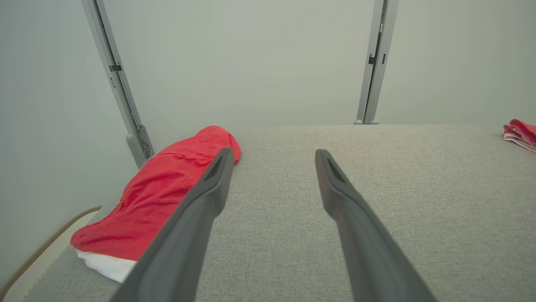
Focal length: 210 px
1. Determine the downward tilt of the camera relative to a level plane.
Approximately 34 degrees
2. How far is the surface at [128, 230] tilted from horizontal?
Approximately 33 degrees
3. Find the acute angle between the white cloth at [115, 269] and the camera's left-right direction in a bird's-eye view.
Approximately 9 degrees
